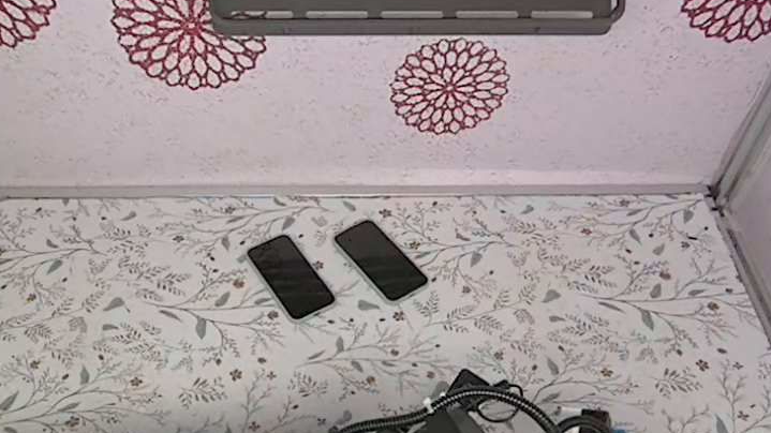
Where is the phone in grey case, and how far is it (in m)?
(298, 286), 1.119 m
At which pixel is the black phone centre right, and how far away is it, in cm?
(380, 257), 114.6 cm
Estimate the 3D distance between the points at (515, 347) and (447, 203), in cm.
27.3
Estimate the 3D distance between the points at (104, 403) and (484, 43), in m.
0.70
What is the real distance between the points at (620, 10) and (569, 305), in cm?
39.6
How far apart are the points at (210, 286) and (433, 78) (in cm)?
43.4
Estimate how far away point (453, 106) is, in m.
1.18
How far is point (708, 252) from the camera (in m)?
1.17
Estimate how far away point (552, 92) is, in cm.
115.7
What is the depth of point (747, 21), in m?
1.07
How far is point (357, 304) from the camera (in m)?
1.10
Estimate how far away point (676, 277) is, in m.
1.14
